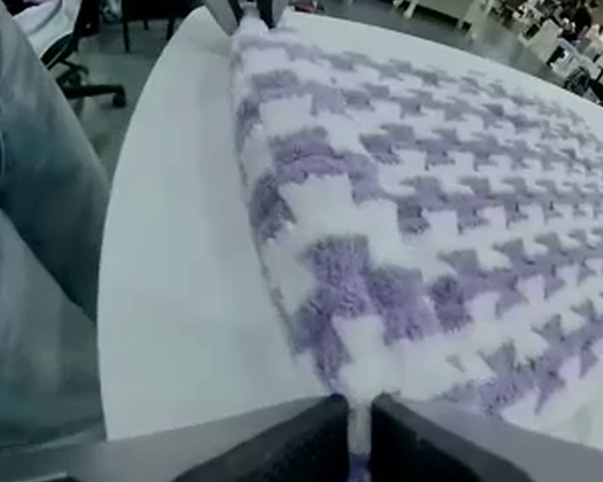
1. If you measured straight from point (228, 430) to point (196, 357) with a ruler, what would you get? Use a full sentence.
From point (228, 430) to point (196, 357) it is 6.3 centimeters.
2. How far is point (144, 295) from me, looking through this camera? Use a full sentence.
Along the camera's viewing axis, point (144, 295) is 14.8 centimeters out.
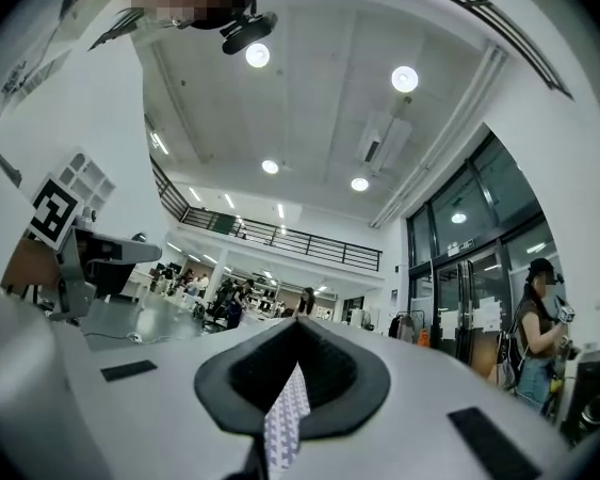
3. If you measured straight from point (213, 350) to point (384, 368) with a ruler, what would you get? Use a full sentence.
From point (213, 350) to point (384, 368) it is 7.6 centimeters.
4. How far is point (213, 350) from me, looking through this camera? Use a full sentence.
Along the camera's viewing axis, point (213, 350) is 6.0 centimeters out.
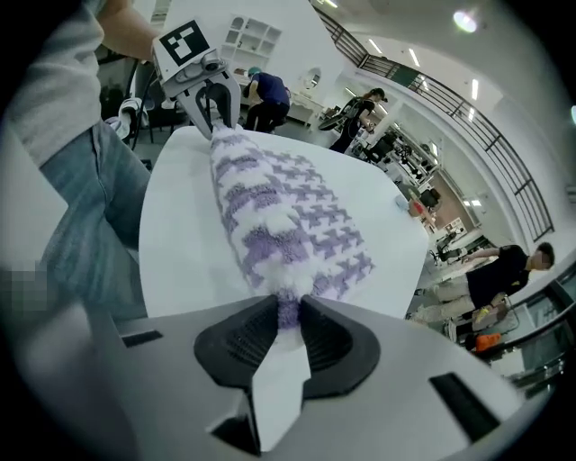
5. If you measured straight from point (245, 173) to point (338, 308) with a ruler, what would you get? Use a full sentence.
From point (245, 173) to point (338, 308) it is 16.1 centimeters.
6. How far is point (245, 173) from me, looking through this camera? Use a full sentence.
Along the camera's viewing axis, point (245, 173) is 14.8 centimeters out.
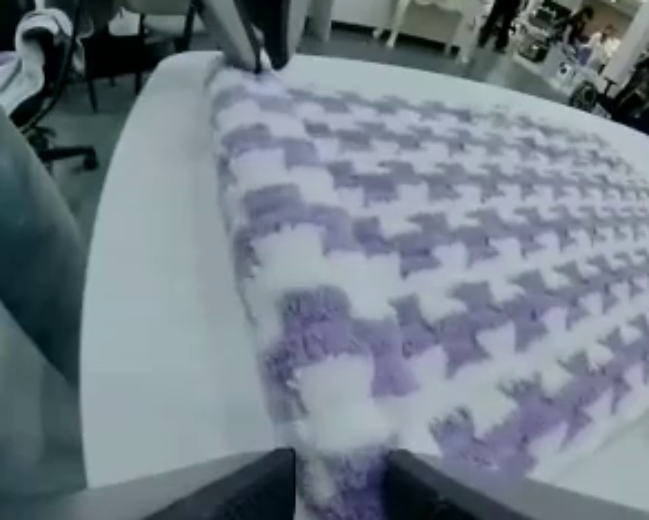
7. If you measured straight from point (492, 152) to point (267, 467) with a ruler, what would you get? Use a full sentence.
From point (492, 152) to point (267, 467) it is 29.4 centimeters.
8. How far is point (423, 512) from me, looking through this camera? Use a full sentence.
Along the camera's viewing axis, point (423, 512) is 7.9 centimeters out.
